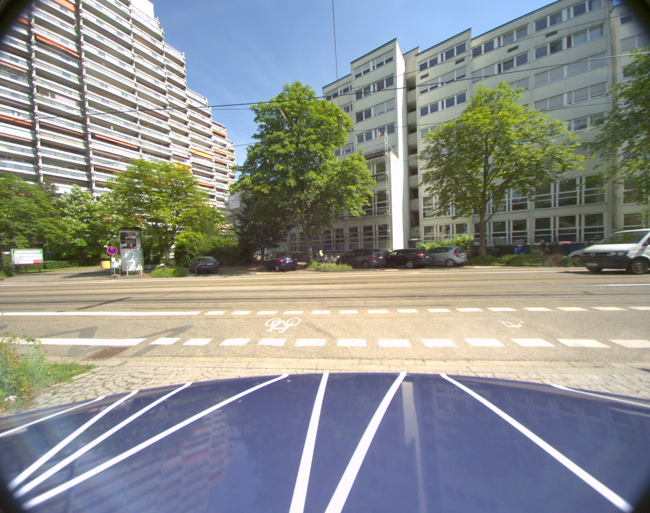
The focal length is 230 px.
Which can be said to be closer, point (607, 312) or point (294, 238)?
point (607, 312)

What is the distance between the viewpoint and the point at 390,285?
1020 cm

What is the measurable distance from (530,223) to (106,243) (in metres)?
55.6

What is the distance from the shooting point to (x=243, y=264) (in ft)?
80.7

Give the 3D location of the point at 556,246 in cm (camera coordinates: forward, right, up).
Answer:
(2058, 2076, 117)

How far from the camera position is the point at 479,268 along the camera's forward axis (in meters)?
16.2

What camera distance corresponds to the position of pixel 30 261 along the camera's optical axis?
30.3 m

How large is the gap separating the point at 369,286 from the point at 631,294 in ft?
25.9

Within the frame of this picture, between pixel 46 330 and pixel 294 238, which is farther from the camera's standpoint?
pixel 294 238

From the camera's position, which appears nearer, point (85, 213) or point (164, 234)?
point (164, 234)

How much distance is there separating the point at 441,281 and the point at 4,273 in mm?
39263

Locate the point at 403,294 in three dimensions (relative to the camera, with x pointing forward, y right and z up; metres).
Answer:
(8.09, 2.74, -1.26)

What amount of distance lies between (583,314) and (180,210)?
81.1ft

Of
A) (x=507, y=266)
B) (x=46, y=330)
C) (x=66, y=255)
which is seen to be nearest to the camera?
(x=46, y=330)

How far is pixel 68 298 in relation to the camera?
32.7 ft

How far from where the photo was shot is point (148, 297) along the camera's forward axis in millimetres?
9273

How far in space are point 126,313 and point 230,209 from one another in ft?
103

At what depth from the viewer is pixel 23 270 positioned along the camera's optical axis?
2979cm

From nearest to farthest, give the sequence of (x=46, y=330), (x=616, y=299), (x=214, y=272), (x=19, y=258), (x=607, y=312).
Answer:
(x=607, y=312)
(x=46, y=330)
(x=616, y=299)
(x=214, y=272)
(x=19, y=258)

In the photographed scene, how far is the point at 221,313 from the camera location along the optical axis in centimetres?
654

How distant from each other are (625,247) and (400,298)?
1168cm

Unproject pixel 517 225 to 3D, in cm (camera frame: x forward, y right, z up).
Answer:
(2708, 2272, 401)

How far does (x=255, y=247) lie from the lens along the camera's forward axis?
77.0 ft
